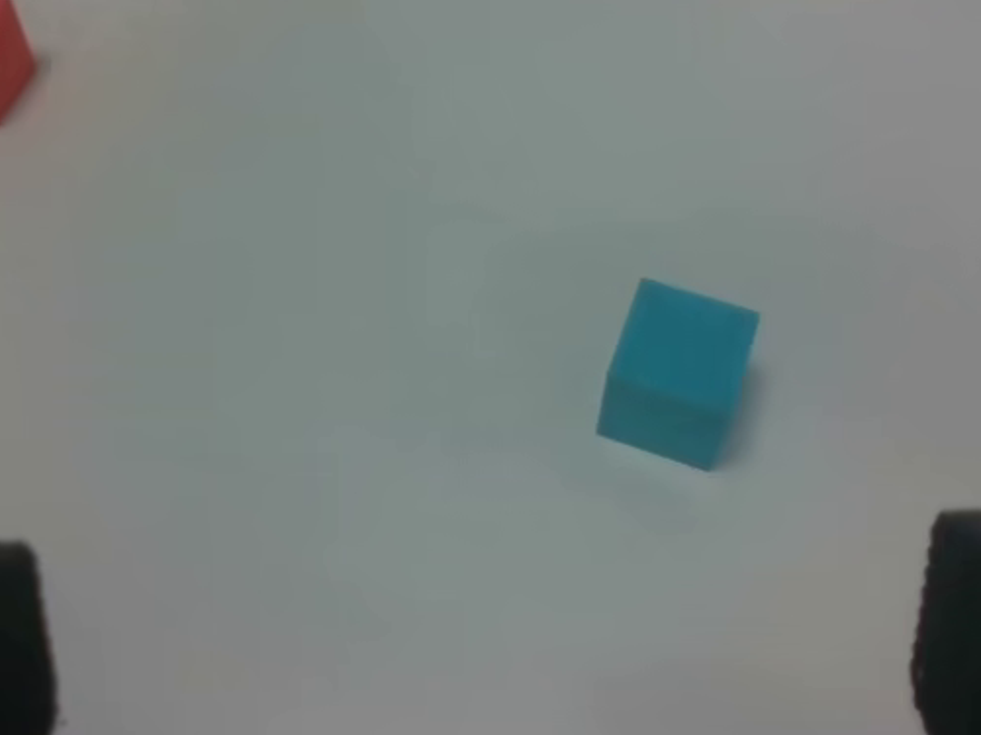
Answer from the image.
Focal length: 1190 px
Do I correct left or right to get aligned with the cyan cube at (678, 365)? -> right
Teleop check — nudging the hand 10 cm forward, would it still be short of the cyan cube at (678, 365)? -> Yes.
